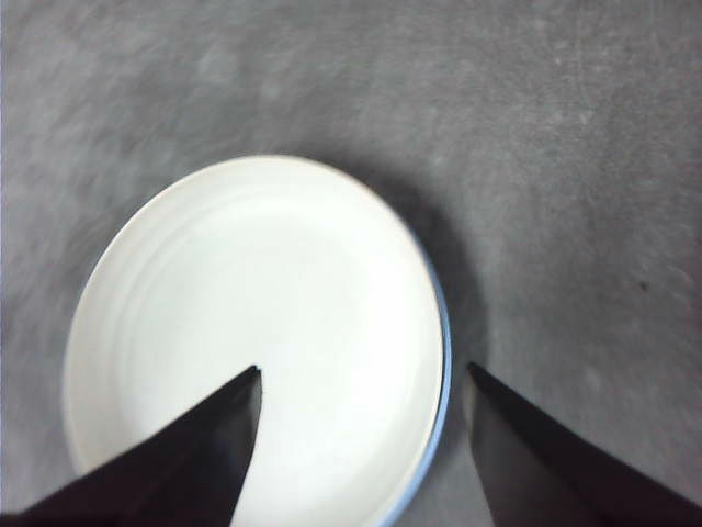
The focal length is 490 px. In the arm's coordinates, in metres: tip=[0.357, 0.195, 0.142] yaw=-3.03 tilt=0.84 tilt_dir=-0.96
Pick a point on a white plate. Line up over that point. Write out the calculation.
White plate: at (269, 262)
Where the gripper would land: (480, 408)
Offset right in the image ≈ -0.105 m
Offset up in the image ≈ 0.077 m
Image right, in the arm's axes = (cos(yaw), sin(yaw)) = (cos(-3.03), sin(-3.03)) = (-0.994, -0.111)
Image up, in the arm's axes = (-sin(yaw), cos(yaw)) = (0.111, -0.994)
Move = offset right × image right + offset up × image up = -0.105 × (-0.994, -0.111) + 0.077 × (0.111, -0.994) = (0.113, -0.065) m
Target = tip + move = (0.357, 0.195) + (0.113, -0.065) = (0.470, 0.130) m
Length of the move = √(0.113² + (-0.065)²) = 0.130 m
Lined up before moving (within 0.02 m)? 0.130 ≥ 0.02, so no
